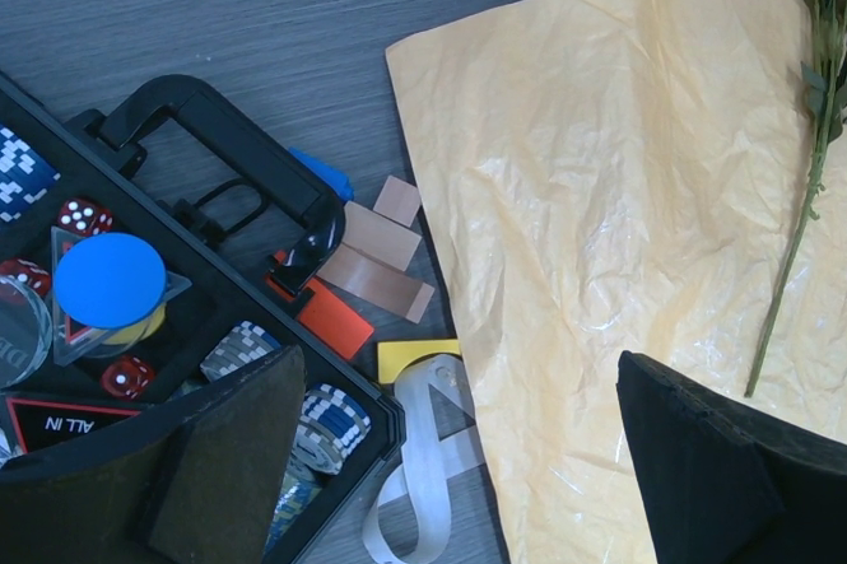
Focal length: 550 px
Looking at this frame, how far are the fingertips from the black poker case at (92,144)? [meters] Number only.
0.257

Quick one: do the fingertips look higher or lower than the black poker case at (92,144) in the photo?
lower

